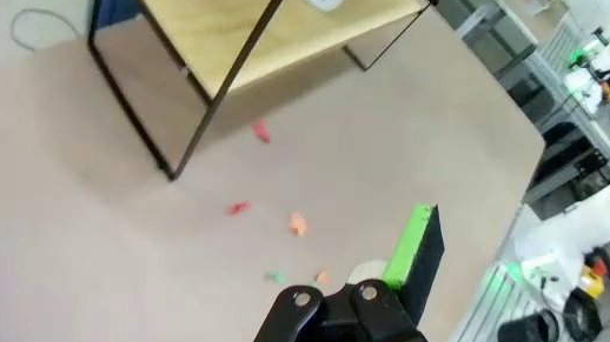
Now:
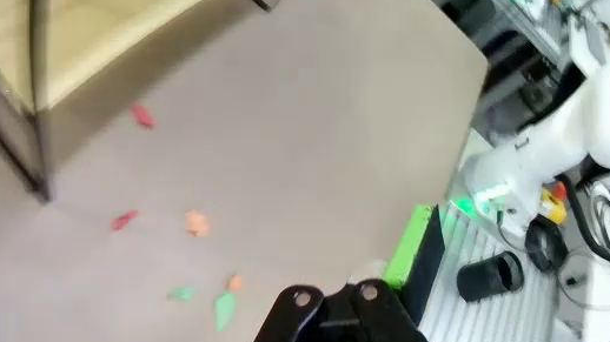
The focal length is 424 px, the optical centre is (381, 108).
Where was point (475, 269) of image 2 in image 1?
[515, 325]
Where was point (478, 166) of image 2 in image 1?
[528, 235]
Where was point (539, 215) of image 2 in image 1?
[579, 288]
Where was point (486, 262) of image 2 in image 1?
[527, 319]
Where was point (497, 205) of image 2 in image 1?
[542, 272]
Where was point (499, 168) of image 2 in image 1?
[547, 237]
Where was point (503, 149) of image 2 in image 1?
[551, 221]
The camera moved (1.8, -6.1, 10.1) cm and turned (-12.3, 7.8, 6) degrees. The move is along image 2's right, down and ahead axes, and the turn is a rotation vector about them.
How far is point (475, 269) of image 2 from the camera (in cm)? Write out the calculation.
Same point in image 1: (515, 325)
Lens distortion: too large to triangulate
Depth by eye ≈ 64.6 cm
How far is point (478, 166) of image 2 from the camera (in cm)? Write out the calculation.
Same point in image 1: (528, 235)
Lens distortion: too large to triangulate
Depth by eye ≈ 77.7 cm
